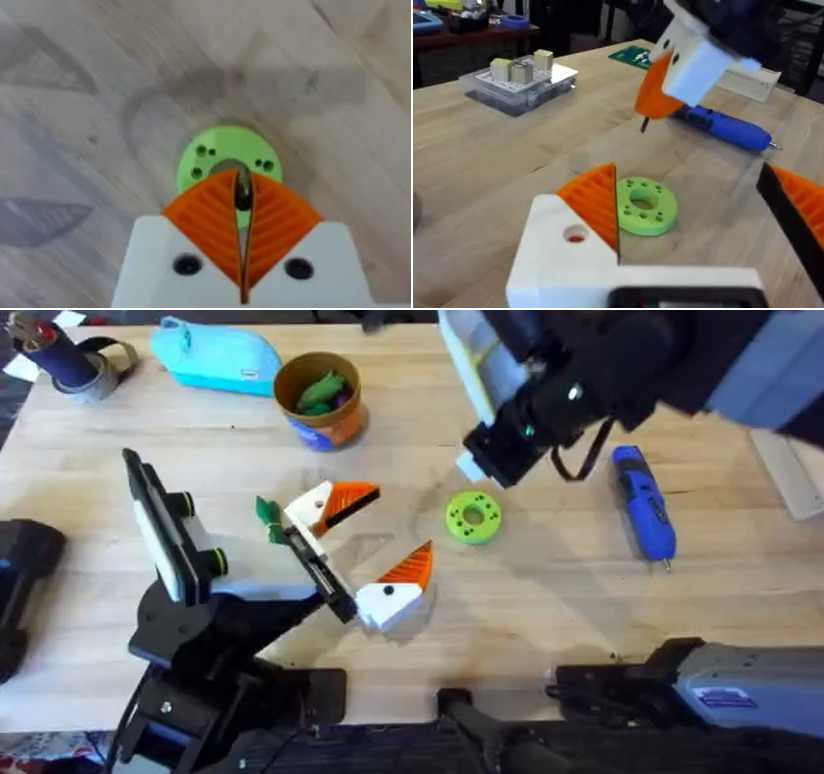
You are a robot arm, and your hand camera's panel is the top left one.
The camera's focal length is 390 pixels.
Between the spot at x=326, y=233 and the spot at x=295, y=1, the one more in the foreground is the spot at x=326, y=233.
The spot at x=376, y=184 is at a depth of 34 cm.
Going straight from the spot at x=320, y=38 to the spot at x=376, y=184 covers 14 cm.
From the spot at x=326, y=233 to the spot at x=221, y=0 it is 22 cm.
Of the spot at x=221, y=0 and the spot at x=15, y=256, the lower depth value goes to the spot at x=221, y=0.
